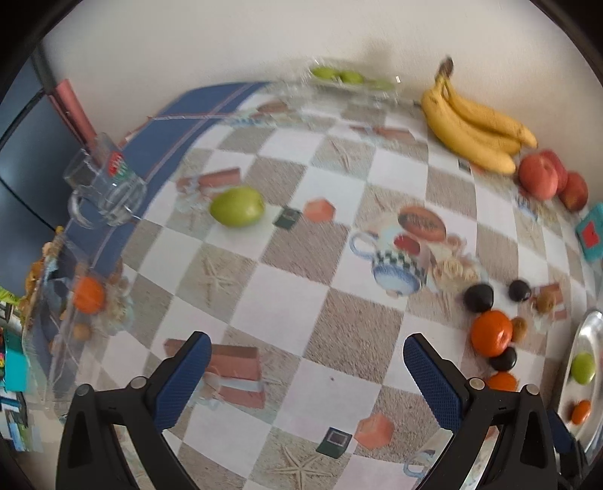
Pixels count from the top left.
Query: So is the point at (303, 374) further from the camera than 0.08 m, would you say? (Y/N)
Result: Y.
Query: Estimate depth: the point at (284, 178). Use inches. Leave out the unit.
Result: 9.4
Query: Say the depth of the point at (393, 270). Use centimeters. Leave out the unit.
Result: 19.2
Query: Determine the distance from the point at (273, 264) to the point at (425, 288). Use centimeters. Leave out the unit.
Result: 13.6
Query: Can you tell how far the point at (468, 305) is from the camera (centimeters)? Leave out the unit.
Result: 16.6
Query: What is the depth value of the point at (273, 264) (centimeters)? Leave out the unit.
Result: 20.2
